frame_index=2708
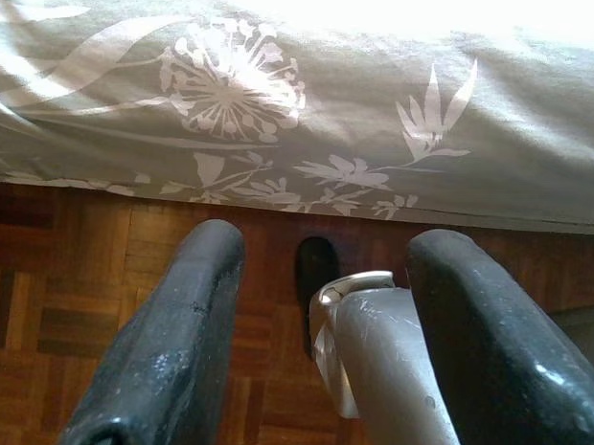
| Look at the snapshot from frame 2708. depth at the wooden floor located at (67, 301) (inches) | 26.0 |
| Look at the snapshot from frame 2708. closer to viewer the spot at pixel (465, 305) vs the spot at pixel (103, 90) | spot at pixel (465, 305) |
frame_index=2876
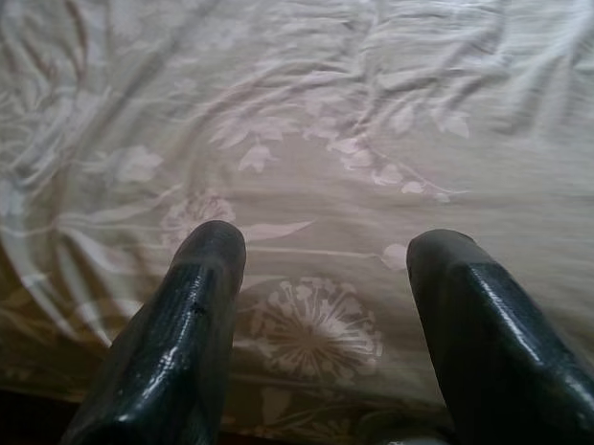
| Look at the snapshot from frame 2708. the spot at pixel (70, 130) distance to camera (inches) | 10.2 |
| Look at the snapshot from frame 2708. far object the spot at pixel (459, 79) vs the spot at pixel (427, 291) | spot at pixel (459, 79) |
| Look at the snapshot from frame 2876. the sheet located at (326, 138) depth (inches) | 13.2 |
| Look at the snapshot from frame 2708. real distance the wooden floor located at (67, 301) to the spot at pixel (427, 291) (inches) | 28.3 |
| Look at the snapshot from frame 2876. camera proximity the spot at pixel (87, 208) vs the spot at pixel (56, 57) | spot at pixel (87, 208) |
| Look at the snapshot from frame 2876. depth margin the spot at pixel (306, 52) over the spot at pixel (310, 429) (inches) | 2.4 |
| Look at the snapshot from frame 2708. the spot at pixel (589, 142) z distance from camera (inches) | 9.8 |
